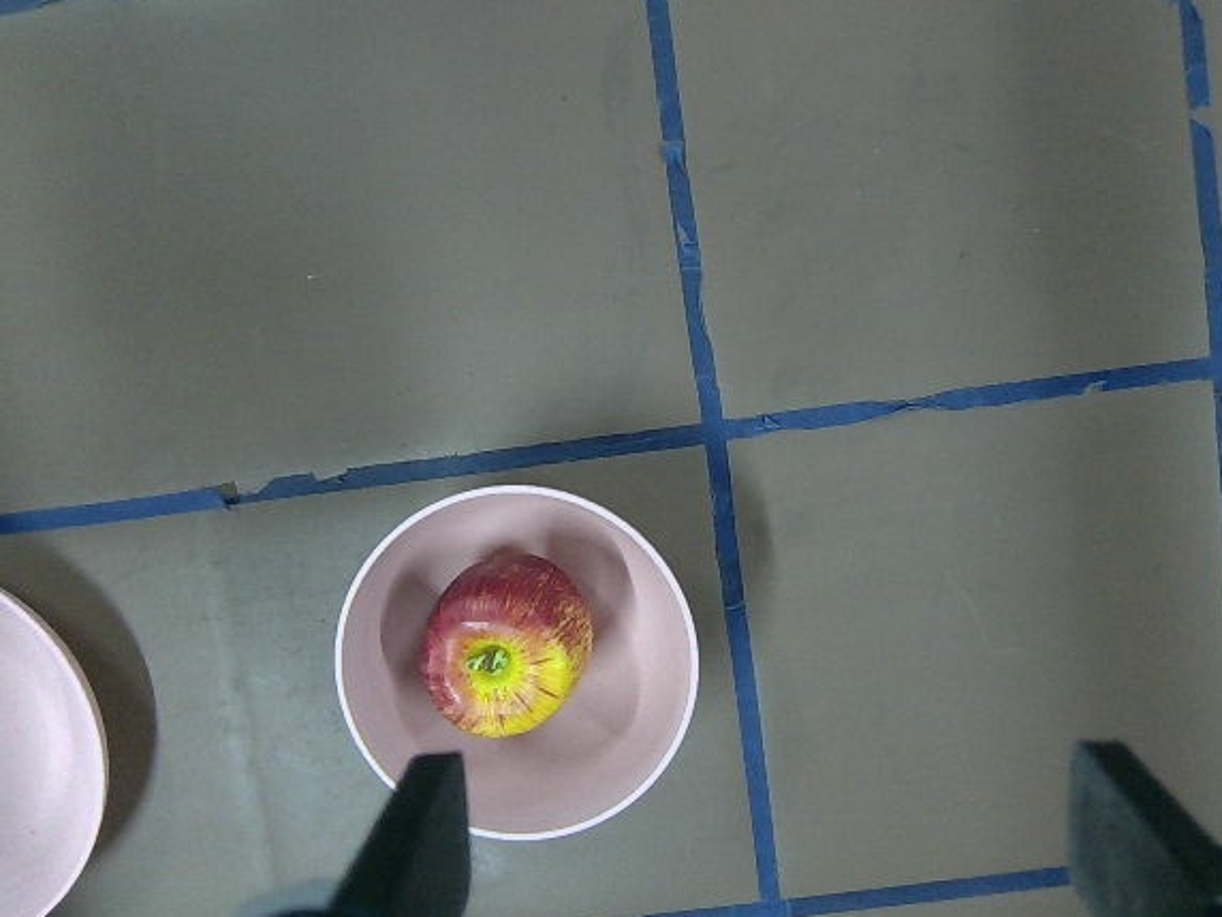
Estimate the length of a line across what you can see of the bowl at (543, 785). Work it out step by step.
Real size ≈ 15.1 cm
Edge pixels: (360, 571), (678, 747)
Size in the image = sqrt((678 - 360)^2 + (747 - 571)^2) = 363 px
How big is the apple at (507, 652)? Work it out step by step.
Real size ≈ 7.5 cm
Edge pixels: (507, 554), (507, 736)
Size in the image = 736 - 554 = 182 px
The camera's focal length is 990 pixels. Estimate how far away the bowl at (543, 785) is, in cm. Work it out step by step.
Distance = focal length * real size / size in the image = 990 * 15.1 / 363 = 41.2 cm
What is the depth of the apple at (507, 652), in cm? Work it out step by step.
Distance = focal length * real size / size in the image = 990 * 7.5 / 182 = 40.8 cm
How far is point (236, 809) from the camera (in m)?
0.483
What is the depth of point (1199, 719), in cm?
47.0
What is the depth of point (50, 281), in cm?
45.9
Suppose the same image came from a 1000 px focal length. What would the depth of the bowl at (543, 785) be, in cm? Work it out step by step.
Distance = focal length * real size / size in the image = 1000 * 15.1 / 363 = 41.6 cm
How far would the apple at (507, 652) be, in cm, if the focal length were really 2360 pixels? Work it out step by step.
Distance = focal length * real size / size in the image = 2360 * 7.5 / 182 = 97.3 cm
